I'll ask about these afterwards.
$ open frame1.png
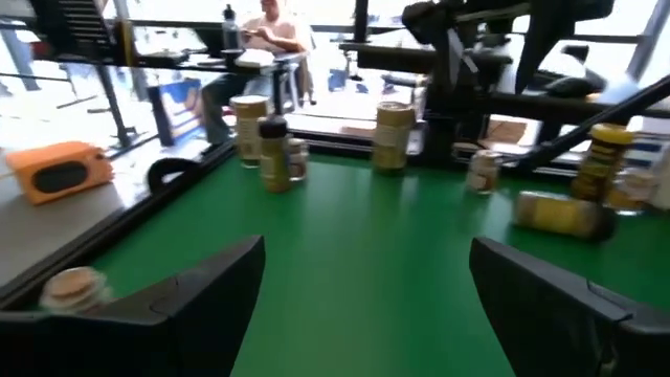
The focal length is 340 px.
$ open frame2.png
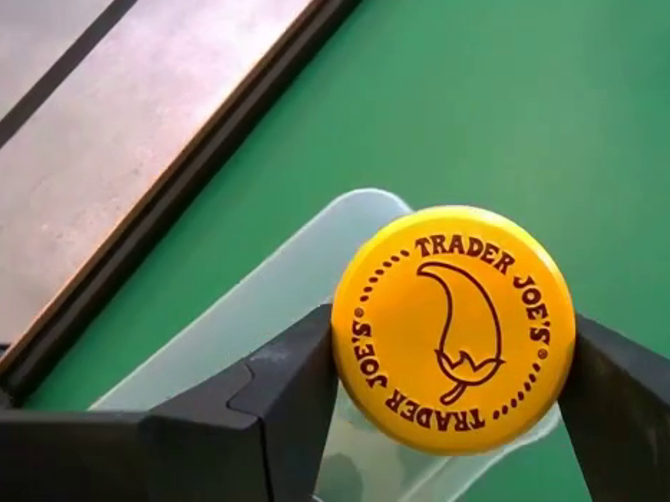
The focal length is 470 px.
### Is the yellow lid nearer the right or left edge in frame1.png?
right

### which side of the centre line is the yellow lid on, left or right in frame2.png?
right

